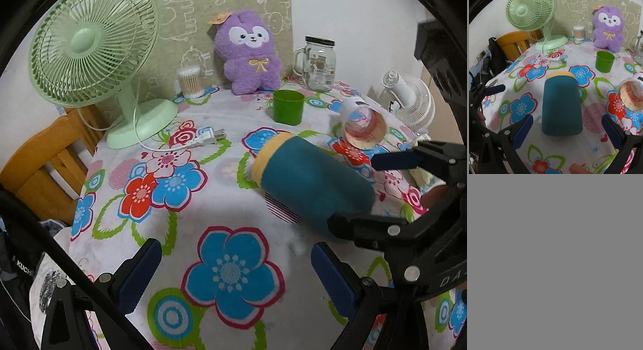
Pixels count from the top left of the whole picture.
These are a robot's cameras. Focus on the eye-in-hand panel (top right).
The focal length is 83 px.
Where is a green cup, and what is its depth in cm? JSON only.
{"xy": [604, 61], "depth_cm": 18.6}
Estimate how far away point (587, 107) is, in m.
0.164
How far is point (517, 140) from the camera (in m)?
0.061
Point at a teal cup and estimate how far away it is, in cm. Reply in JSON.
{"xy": [561, 105], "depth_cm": 11.7}
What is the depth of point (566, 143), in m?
0.129
